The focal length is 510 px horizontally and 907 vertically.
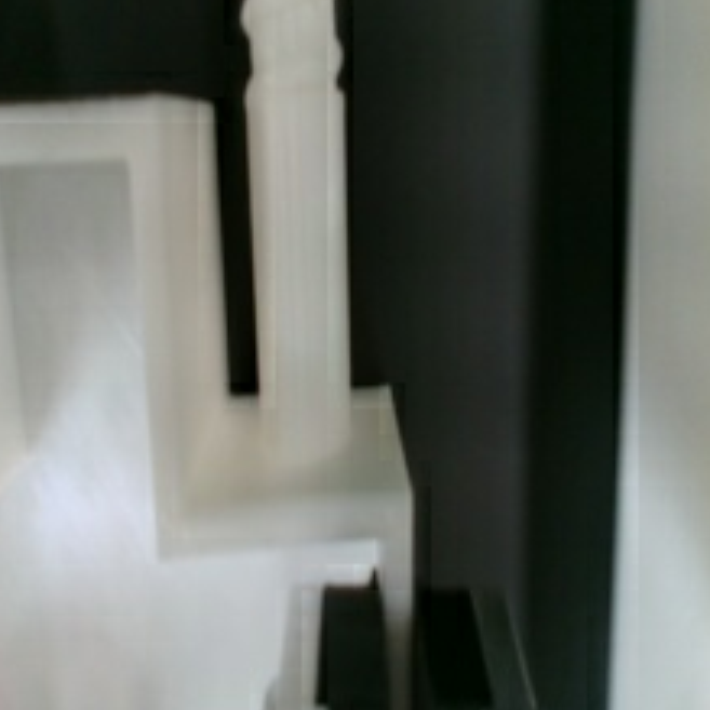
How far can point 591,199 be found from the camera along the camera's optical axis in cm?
9.7

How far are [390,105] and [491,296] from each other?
0.093 feet

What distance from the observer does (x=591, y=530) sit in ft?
0.350

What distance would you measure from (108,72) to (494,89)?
6.9 cm

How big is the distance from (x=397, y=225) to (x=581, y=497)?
50mm

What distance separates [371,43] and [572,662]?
3.30 inches

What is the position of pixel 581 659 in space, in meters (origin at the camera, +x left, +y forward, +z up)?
(-0.049, 0.111, -0.037)

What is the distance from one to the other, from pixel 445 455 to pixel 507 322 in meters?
0.019

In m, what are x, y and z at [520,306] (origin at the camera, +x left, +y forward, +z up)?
(-0.032, 0.099, 0.005)

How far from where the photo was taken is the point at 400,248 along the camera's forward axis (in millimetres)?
97

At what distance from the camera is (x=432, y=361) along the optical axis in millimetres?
100

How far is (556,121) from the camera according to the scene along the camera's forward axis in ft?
0.311

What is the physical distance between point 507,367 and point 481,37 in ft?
0.117

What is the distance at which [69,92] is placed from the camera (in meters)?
0.092

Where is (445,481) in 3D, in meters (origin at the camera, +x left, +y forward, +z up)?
(-0.018, 0.104, -0.014)

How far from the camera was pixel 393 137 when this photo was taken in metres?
0.094

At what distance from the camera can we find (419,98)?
93 mm

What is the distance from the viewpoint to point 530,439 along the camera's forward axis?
103 millimetres
